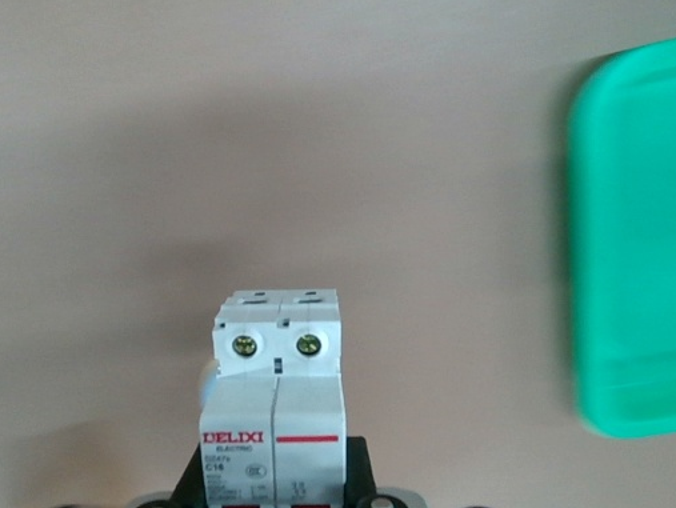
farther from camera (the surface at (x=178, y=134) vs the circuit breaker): surface at (x=178, y=134)
